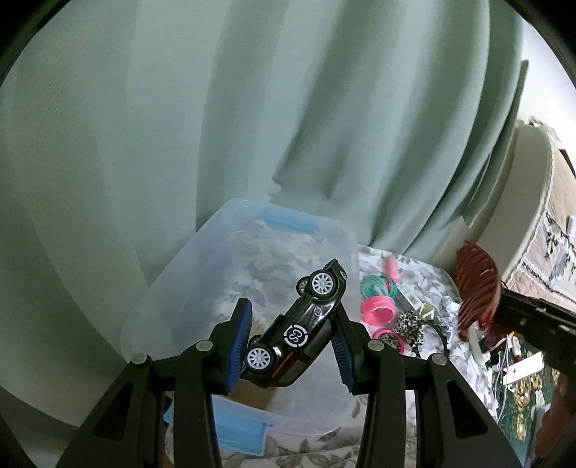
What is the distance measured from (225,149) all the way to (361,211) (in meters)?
0.35

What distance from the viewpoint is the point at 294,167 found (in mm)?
483

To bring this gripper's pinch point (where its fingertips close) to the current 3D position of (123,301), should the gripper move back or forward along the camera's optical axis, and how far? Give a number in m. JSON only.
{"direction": "forward", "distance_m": 0.037}

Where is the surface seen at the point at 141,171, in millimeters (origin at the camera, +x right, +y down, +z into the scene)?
(-161, -83, 197)

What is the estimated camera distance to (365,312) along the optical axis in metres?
0.38

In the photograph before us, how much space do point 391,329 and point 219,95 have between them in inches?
21.25

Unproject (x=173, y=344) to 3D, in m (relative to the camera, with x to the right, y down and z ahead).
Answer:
(-0.132, 0.115, 0.217)

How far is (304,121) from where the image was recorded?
41.4cm

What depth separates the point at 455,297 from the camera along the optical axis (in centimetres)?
49.4

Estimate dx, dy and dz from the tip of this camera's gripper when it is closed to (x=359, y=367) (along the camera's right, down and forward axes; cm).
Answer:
(2.9, 1.3, -5.6)

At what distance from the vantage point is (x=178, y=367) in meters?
0.07

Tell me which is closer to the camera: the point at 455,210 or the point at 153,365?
the point at 153,365

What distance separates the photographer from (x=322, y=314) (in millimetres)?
100

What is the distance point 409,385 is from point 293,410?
0.26 metres

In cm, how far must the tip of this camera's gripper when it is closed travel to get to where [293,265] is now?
36.3

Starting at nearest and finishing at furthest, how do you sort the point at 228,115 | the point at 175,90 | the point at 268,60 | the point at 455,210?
1. the point at 175,90
2. the point at 268,60
3. the point at 228,115
4. the point at 455,210

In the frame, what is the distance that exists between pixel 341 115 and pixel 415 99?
18.4cm

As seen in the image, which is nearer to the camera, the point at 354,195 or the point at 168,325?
the point at 168,325

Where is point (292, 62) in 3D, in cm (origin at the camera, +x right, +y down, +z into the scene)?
(1.1, -32.2, 28.9)

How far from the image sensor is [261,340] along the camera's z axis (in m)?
0.10

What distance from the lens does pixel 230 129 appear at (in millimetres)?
347

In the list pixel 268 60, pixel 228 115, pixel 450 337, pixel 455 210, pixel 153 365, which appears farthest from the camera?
pixel 455 210

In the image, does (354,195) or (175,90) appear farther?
(354,195)

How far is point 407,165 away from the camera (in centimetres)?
43.2

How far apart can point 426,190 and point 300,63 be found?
37.6 centimetres

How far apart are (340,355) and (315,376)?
0.26m

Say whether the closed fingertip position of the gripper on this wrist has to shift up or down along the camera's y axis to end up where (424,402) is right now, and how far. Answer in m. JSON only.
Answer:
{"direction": "down", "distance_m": 0.022}
